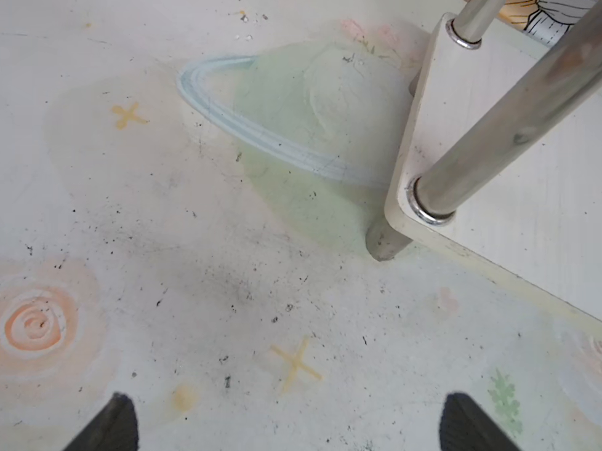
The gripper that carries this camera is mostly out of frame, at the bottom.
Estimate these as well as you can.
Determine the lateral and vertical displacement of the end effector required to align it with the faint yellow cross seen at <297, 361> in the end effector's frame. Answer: To center the faint yellow cross seen at <297, 361> on the tool axis, the gripper moves 0.5 centimetres to the right and 10.4 centimetres down.
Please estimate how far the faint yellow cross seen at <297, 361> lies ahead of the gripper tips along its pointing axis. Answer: Ignoring sideways offset, the faint yellow cross seen at <297, 361> is ahead of the fingertips along the tool axis by 11.0 centimetres.
